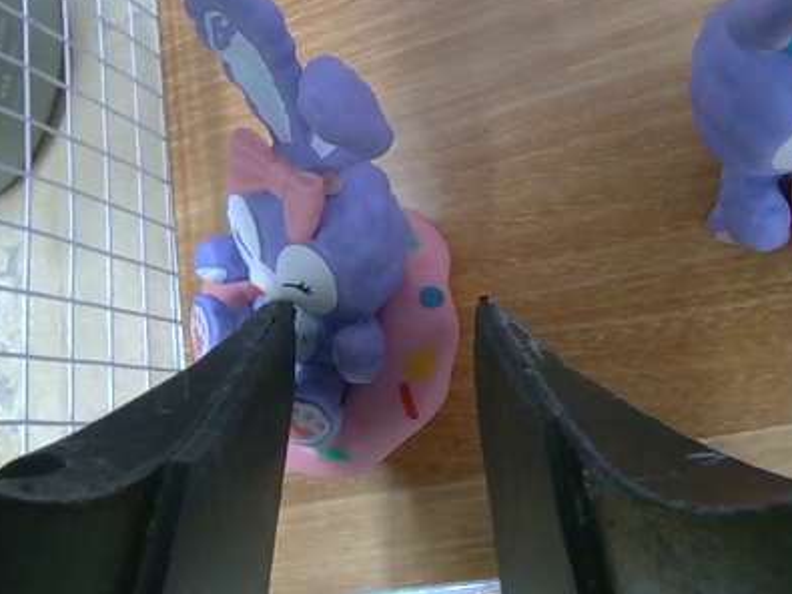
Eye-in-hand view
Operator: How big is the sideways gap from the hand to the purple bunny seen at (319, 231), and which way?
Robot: left by 1.1 centimeters
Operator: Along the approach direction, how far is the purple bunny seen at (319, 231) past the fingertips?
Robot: 0.9 centimeters
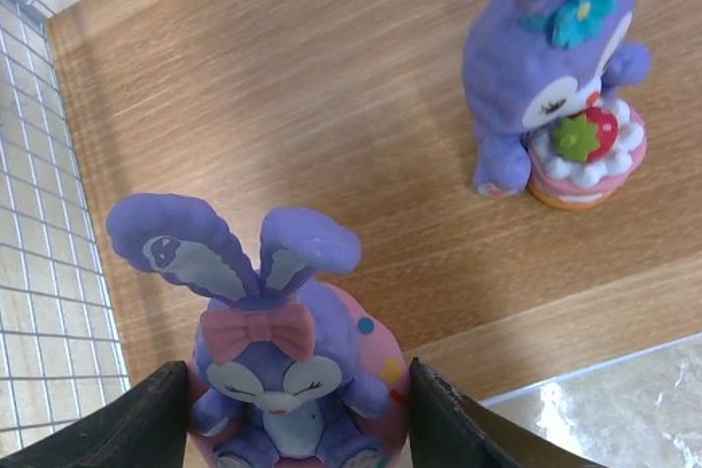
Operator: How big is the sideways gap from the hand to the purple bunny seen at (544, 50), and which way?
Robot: right by 4.8 centimeters
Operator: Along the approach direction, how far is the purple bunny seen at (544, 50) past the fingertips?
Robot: 2.2 centimeters
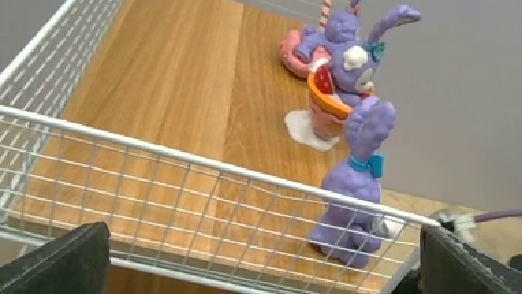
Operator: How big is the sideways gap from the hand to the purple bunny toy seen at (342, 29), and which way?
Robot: right by 4.8 centimeters
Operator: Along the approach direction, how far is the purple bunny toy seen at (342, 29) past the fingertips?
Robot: 25.2 centimeters
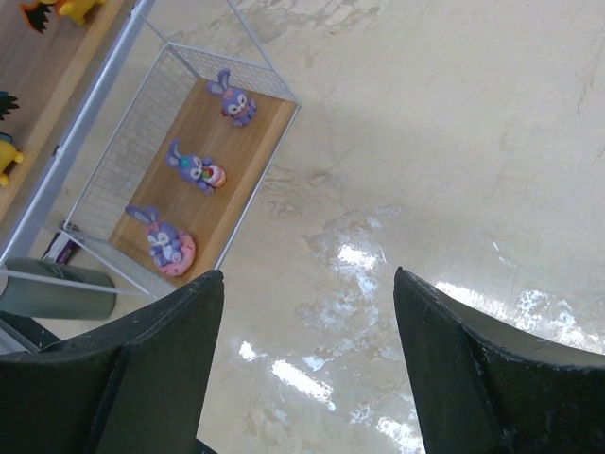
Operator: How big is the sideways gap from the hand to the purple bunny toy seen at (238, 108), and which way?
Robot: left by 9.2 centimeters
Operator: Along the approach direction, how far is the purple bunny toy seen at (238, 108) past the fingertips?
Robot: 35.3 centimeters
